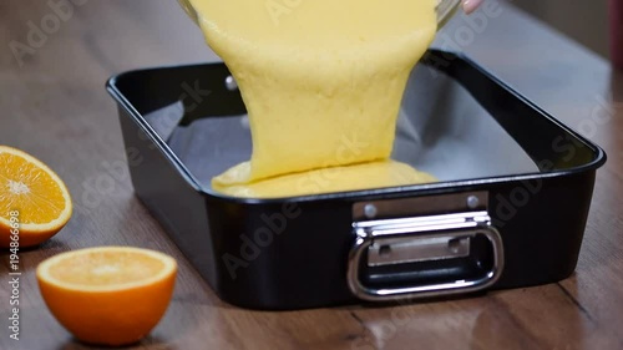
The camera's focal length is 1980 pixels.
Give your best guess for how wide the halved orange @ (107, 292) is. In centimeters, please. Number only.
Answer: 7.3
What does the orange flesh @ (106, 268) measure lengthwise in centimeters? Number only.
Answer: 6.5
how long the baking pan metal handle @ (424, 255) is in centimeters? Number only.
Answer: 9.0
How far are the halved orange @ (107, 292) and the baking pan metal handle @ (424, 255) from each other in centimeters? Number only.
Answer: 19.3
